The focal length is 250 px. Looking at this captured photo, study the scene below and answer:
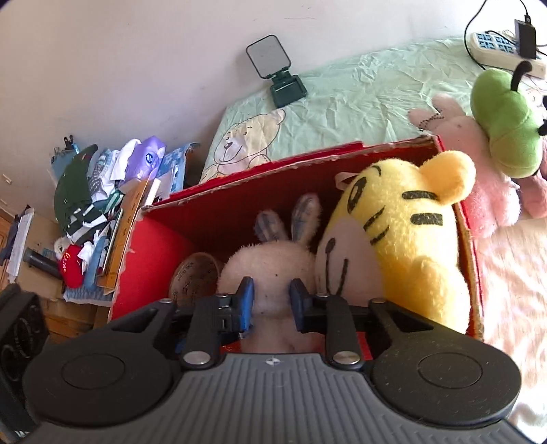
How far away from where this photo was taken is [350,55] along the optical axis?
44.2cm

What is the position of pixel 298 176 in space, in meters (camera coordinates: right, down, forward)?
(0.018, -0.033, 0.187)

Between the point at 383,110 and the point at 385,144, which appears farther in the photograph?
the point at 383,110

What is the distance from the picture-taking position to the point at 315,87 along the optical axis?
447 mm

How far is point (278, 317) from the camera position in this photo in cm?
15.3

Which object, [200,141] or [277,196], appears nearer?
[277,196]

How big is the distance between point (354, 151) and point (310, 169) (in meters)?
0.035

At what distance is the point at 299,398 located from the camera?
1.70 inches

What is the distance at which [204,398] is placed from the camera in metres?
0.042

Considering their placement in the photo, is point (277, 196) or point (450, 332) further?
point (277, 196)

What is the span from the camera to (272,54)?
42.8 cm

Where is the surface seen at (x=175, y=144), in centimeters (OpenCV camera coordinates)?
(-29.8, -23.1, 71.0)

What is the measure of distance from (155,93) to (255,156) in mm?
377

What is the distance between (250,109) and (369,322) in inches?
20.69

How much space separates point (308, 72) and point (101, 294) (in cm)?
70.0

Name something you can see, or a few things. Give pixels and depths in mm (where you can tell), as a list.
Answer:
- small stand mirror [277, 68]
- green plush [505, 119]
- yellow tiger plush [403, 239]: 95 mm
- pink plush [479, 170]: 175 mm

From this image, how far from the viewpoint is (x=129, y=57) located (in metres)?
0.446

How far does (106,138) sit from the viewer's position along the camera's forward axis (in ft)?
2.223
